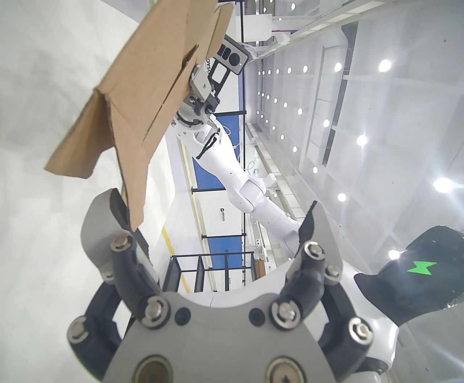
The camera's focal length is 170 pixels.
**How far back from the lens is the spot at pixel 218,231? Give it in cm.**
Approximately 424.6 cm.

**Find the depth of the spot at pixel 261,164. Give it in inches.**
Roughly 258.0 in from the viewpoint.

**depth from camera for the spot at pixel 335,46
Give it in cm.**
379.7 cm or so.

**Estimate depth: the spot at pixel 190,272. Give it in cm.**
The spot at pixel 190,272 sits about 293.7 cm away.

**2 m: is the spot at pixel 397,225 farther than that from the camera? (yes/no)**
yes

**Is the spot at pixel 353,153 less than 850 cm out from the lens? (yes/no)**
yes

